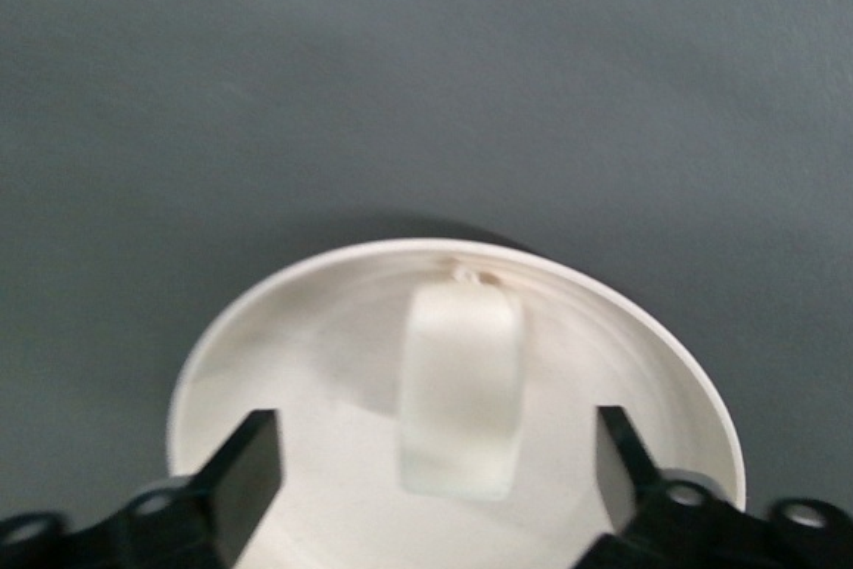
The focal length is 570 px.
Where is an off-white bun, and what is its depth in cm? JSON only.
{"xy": [461, 389], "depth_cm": 18.1}
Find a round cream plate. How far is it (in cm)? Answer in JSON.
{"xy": [295, 330], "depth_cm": 20.3}
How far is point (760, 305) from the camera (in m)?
0.19
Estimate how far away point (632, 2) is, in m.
0.16
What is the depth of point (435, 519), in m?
0.23
